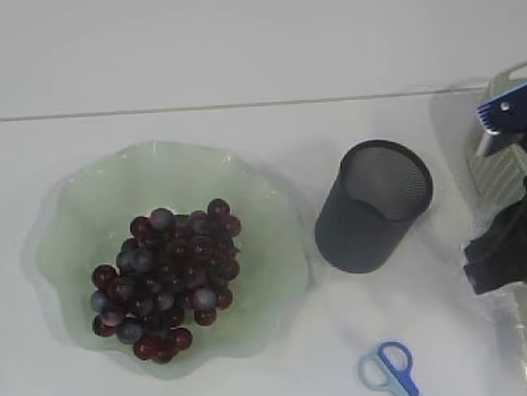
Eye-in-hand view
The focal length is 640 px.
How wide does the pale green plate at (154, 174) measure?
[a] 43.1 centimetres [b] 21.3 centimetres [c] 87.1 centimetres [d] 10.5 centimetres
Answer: b
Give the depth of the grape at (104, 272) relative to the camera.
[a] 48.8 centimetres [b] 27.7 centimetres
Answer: a
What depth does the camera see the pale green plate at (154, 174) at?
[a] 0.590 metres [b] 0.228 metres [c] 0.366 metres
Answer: a
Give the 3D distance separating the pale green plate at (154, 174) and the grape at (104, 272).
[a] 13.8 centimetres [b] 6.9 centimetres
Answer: a
